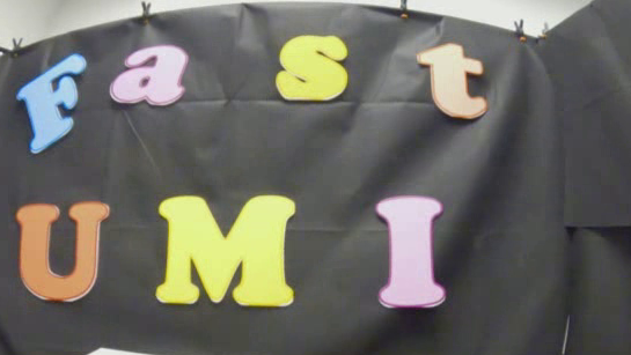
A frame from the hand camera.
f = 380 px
Question: How far from the camera would you say pixel column 122, row 134 is? (Unit: m) A rough figure will do.
Answer: 0.94 metres

Question: What's the range from the camera to pixel column 79, row 164? (Unit: m) A rough figure will do.
Answer: 0.91 metres

Question: Estimate the camera's range to pixel column 535, row 353. (Unit: m) A rough figure will do.
Answer: 0.75 metres

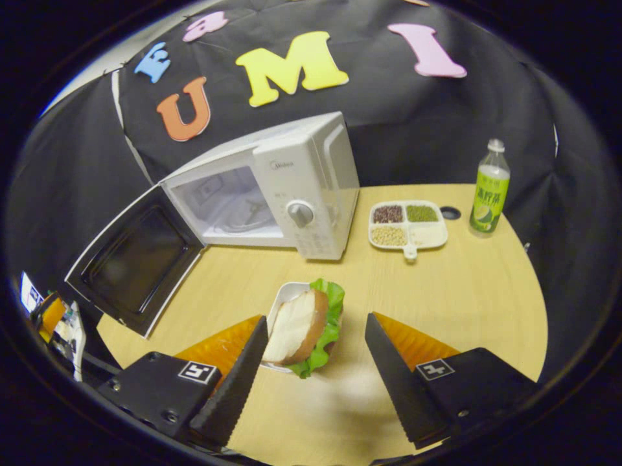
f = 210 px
Question: How far from the camera would you say the white boxy microwave oven at column 280, row 188 is? (Unit: m) A rough figure will do.
Answer: 0.28 metres

Question: What's the range from the camera to the pale wooden table at column 461, row 291? (Unit: m) A rough figure will do.
Answer: 0.26 metres

Question: Estimate the camera's range to pixel column 374, row 239. (Unit: m) A rough figure will do.
Answer: 0.39 metres

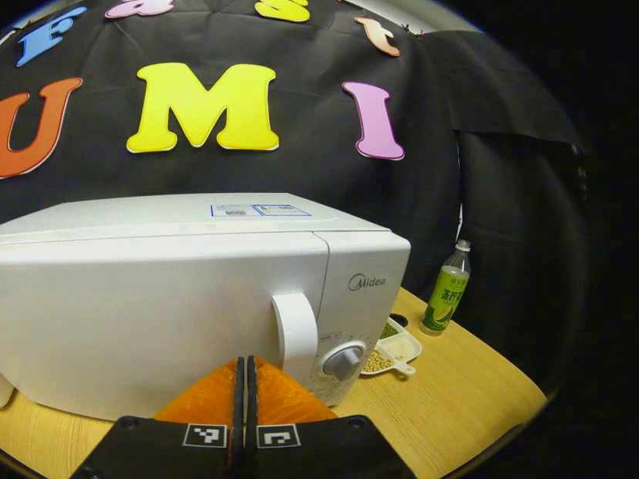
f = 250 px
Question: How far from the camera would you say the round control knob at column 341, row 360 is? (Unit: m) A rough figure will do.
Answer: 0.17 metres

Question: What's the range from the camera to the curved door handle at column 296, row 336? (Unit: m) A rough figure will do.
Answer: 0.12 metres

Question: Estimate the camera's range to pixel column 74, row 235. (Unit: m) A rough figure will do.
Answer: 0.09 metres

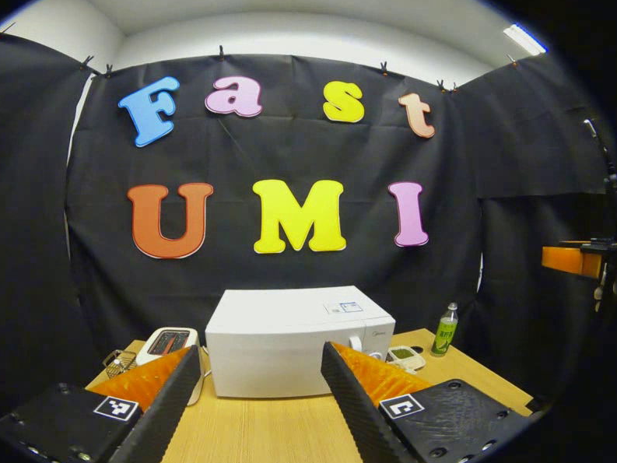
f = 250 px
Question: How far from the camera would you say the green bottle at column 445, row 329 is? (Unit: m) A rough figure will do.
Answer: 0.60 metres

Question: What's the range from the camera to the toaster at column 170, row 345? (Unit: m) A rough figure will do.
Answer: 0.43 metres

Question: Estimate the camera's range to pixel column 208, row 212. (Unit: m) A rough figure will do.
Answer: 0.77 metres

